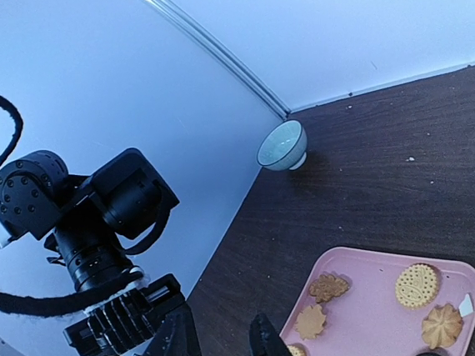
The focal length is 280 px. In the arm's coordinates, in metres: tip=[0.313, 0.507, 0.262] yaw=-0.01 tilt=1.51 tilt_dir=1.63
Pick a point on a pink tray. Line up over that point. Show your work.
Pink tray: at (370, 337)
Spot straight below the gripper: below the picture
Error right in the picture ≈ -0.020 m
Error up in the picture ≈ 0.068 m
Picture right, in the arm's axes = (cos(yaw), sin(yaw)) = (cos(-0.01), sin(-0.01)) = (1.000, -0.010)
Picture up, in the arm's axes = (-sin(yaw), cos(yaw)) = (0.010, 1.000)
Move = error right × picture right + error up × picture up = -0.020 × (1.000, -0.010) + 0.068 × (0.010, 1.000) = (-0.019, 0.068) m
Goal = tip + move = (0.313, 0.507) + (-0.019, 0.068) = (0.294, 0.575) m
Length of the move = √((-0.019)² + 0.068²) = 0.071 m
Lined up to begin with (within 0.02 m)? 0.071 ≥ 0.02, so no
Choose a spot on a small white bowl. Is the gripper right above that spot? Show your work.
Small white bowl: at (292, 151)
Spot straight below the gripper: below the picture
Error right in the picture ≈ 0.012 m
Error up in the picture ≈ 0.388 m
Picture right, in the arm's axes = (cos(yaw), sin(yaw)) = (cos(-0.01), sin(-0.01)) = (1.000, -0.010)
Picture up, in the arm's axes = (-sin(yaw), cos(yaw)) = (0.010, 1.000)
Move = error right × picture right + error up × picture up = 0.012 × (1.000, -0.010) + 0.388 × (0.010, 1.000) = (0.016, 0.388) m
Goal = tip + move = (0.313, 0.507) + (0.016, 0.388) = (0.329, 0.895) m
Length of the move = √(0.016² + 0.388²) = 0.388 m
Lined up (within 0.02 m)? 0.388 ≥ 0.02, so no
